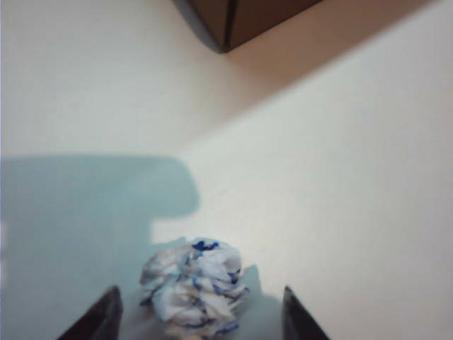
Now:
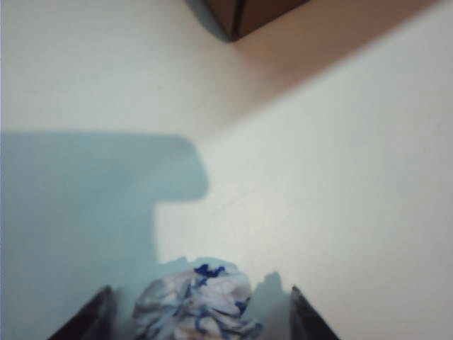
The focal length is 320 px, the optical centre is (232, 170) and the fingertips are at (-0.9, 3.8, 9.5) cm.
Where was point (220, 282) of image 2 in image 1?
[214, 253]
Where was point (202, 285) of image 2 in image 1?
[199, 256]
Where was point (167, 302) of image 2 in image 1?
[169, 272]
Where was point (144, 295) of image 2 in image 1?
[150, 262]
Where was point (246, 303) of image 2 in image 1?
[237, 275]
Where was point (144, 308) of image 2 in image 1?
[150, 273]
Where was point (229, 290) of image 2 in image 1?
[222, 261]
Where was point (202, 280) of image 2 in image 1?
[199, 254]
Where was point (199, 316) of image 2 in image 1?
[196, 278]
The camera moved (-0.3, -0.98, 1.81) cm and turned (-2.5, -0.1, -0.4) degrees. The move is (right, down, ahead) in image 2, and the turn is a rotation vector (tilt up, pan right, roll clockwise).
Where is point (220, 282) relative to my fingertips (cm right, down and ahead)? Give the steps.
Match in image 1: (214, 253)
Lens distortion: small
With the camera's turn undone = (214, 253) rotated by (2.5, 0.1, 0.4) degrees = (214, 238)
Disparity in y = 238 − 282 = -44 px
Pixels from centre = 238 − 170 = 68 px
Depth = (focal length × move down − pixels from centre × move ahead) / disparity = (320 × (-0.98) − 68 × 1.81) / (-44) = (-313.6 − 123.08) / (-44) = -436.68 / (-44) = 9.9 cm
Right of the camera = (x − centre x) × depth / focal length = (220 − 232) × 9.9 / 320 = -0.4 cm
Down from the camera = (y − centre y) × depth / focal length = (282 − 170) × 9.9 / 320 = 3.5 cm
Offset = (right, down, depth) − fingertips = (-0.4, 3.5, 9.9) − (-0.9, 3.8, 9.5) = (0.5, -0.3, 0.4) cm
Between the fingers? maybe
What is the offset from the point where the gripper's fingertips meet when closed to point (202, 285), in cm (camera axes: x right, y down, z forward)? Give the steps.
Match in image 1: (199, 256)
Lens distortion: small
With the camera's turn undone = (199, 256) rotated by (2.5, 0.1, 0.4) degrees = (199, 241)
Disparity in y = 241 − 285 = -44 px
Pixels from centre = 241 − 170 = 71 px
Depth = (focal length × move down − pixels from centre × move ahead) / disparity = (320 × (-0.98) − 71 × 1.81) / (-44) = (-313.6 − 128.51) / (-44) = -442.11 / (-44) = 10.0 cm
Right of the camera = (x − centre x) × depth / focal length = (202 − 232) × 10.0 / 320 = -0.9 cm
Down from the camera = (y − centre y) × depth / focal length = (285 − 170) × 10.0 / 320 = 3.6 cm
Offset = (right, down, depth) − fingertips = (-0.9, 3.6, 10.0) − (-0.9, 3.8, 9.5) = (0.0, -0.2, 0.5) cm
Between the fingers? maybe
